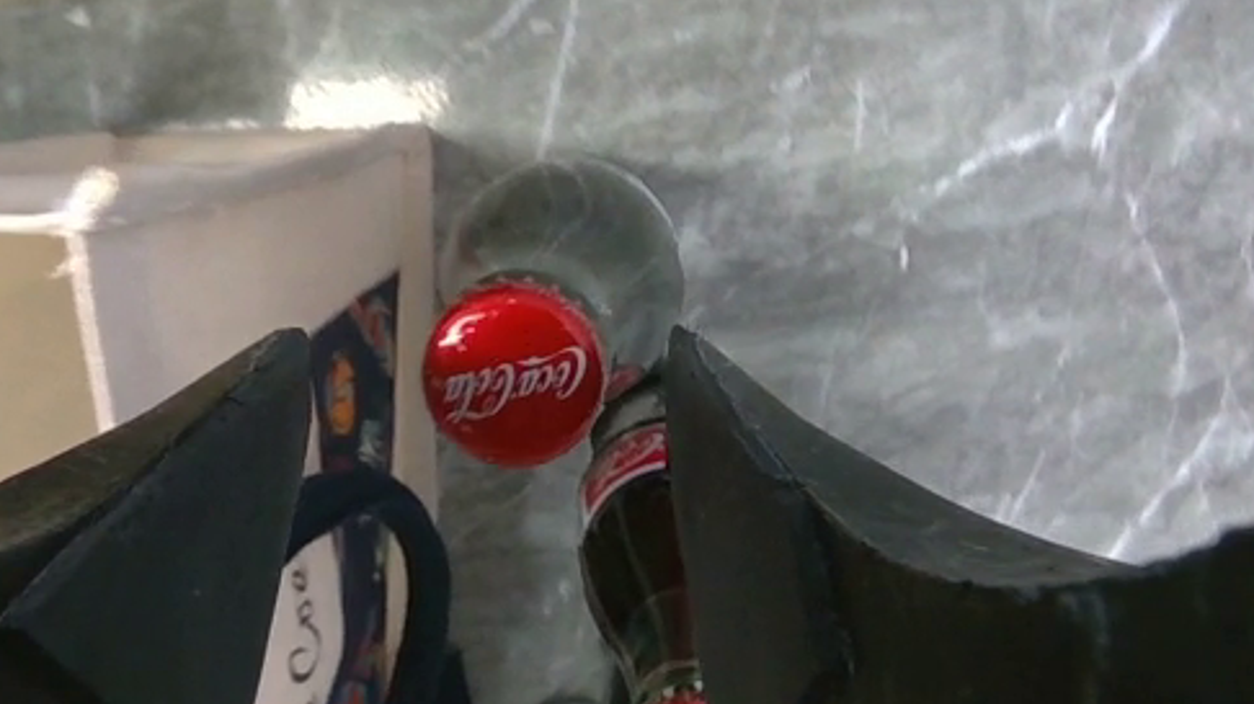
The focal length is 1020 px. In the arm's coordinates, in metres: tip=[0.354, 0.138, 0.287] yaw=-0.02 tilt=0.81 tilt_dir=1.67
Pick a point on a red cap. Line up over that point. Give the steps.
Red cap: pixel (512, 364)
Spot straight below the gripper: (481, 357)
Gap right in the image ≈ 0.006 m
Gap up in the image ≈ 0.000 m
Image right, in the arm's axes = (cos(yaw), sin(yaw)) = (cos(-0.02), sin(-0.02)) = (1.000, -0.020)
Image up, in the arm's axes = (-sin(yaw), cos(yaw)) = (0.020, 1.000)
Move = gap right · image right + gap up · image up = 0.006 · (1.000, -0.020) + 0.000 · (0.020, 1.000) = (0.006, 0.000) m
Target = tip + move = (0.354, 0.138) + (0.006, 0.000) = (0.360, 0.138) m
Length of the move = √(0.006² + 0.000²) = 0.006 m
Lined up to begin with (within 0.02 m)? 0.006 < 0.02, so yes
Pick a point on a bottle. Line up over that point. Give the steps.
Bottle: pixel (540, 282)
Spot straight below the gripper: (481, 357)
Gap right in the image ≈ 0.008 m
Gap up in the image ≈ 0.010 m
Image right, in the arm's axes = (cos(yaw), sin(yaw)) = (cos(-0.02), sin(-0.02)) = (1.000, -0.020)
Image up, in the arm's axes = (-sin(yaw), cos(yaw)) = (0.020, 1.000)
Move = gap right · image right + gap up · image up = 0.008 · (1.000, -0.020) + 0.010 · (0.020, 1.000) = (0.008, 0.010) m
Target = tip + move = (0.354, 0.138) + (0.008, 0.010) = (0.362, 0.148) m
Length of the move = √(0.008² + 0.010²) = 0.013 m
Lined up to begin with (within 0.02 m)? 0.013 < 0.02, so yes
